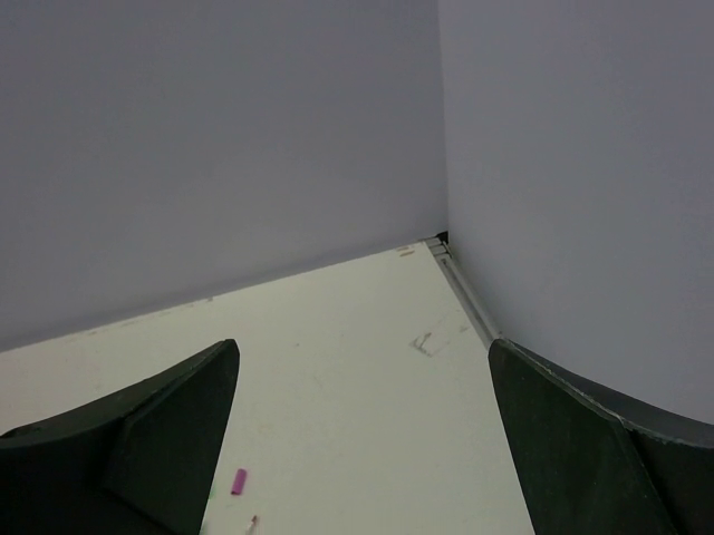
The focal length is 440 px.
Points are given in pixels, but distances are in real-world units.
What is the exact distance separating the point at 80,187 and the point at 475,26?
65.0cm

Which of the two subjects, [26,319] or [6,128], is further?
[26,319]

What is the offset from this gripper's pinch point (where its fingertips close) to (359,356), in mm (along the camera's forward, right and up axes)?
(552, -8, -113)

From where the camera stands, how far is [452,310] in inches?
29.38

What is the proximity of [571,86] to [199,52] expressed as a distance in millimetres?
503

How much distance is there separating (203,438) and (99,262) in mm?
814

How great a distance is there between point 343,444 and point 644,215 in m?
0.446

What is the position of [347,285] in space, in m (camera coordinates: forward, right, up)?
(0.835, -0.035, -0.022)

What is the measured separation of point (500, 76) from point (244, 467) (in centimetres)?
60.6

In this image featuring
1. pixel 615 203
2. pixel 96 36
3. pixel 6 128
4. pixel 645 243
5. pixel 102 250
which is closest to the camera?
pixel 645 243

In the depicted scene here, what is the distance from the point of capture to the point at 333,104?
27.91 inches

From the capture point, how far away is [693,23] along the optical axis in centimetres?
28.5

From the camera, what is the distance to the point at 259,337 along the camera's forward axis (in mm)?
765

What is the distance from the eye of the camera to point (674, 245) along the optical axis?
343mm

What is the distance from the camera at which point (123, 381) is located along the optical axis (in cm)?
73.1

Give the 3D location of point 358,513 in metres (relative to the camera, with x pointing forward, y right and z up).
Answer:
(0.519, -0.009, -0.285)

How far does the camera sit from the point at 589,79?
39.0cm

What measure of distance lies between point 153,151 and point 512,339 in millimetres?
654

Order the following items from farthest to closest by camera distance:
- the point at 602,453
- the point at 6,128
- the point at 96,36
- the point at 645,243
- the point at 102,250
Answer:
the point at 102,250 > the point at 6,128 > the point at 96,36 > the point at 645,243 > the point at 602,453

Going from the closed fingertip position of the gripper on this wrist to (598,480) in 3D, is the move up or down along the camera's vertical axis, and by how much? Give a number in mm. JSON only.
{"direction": "down", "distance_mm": 20}

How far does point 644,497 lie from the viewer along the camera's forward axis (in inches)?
2.61

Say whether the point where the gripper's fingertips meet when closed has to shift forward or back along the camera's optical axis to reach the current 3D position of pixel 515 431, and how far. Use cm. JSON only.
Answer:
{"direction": "back", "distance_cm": 2.8}

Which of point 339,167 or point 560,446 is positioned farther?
point 339,167

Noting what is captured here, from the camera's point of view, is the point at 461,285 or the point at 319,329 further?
the point at 461,285

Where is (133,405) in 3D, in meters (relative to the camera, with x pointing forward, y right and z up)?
(0.086, -0.046, -0.026)

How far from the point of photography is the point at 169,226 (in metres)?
0.781

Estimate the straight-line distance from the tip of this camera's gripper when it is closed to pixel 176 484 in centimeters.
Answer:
7.2
